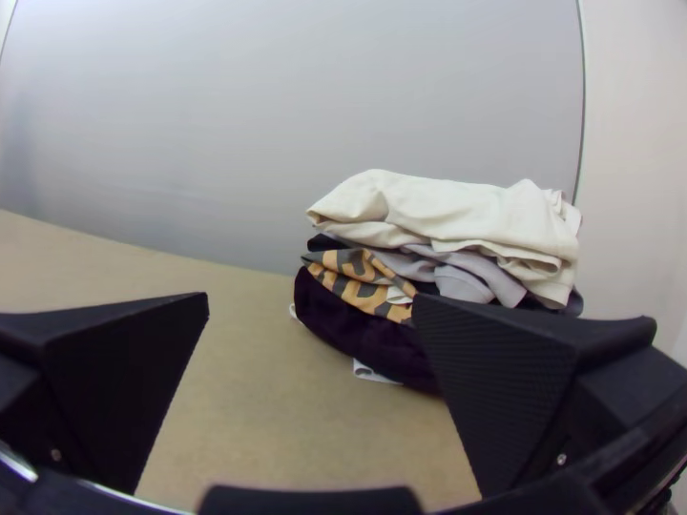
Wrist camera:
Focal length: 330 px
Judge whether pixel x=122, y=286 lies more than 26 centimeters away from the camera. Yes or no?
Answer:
Yes.
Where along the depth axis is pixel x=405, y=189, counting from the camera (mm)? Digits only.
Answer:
355
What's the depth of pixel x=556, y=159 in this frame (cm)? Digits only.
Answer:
63.8
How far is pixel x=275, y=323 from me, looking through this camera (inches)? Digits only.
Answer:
16.1
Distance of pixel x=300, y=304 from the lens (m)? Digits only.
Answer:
0.399
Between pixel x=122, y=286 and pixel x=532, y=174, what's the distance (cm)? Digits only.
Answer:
83.1
